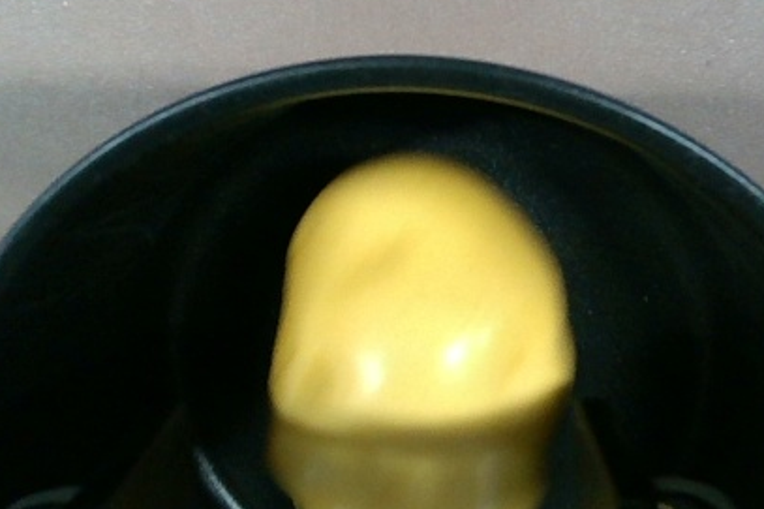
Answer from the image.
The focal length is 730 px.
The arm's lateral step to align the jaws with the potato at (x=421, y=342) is 9 mm right.
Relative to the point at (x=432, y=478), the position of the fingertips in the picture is higher.
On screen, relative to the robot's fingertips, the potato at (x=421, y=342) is higher.
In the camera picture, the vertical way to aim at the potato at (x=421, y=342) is up.
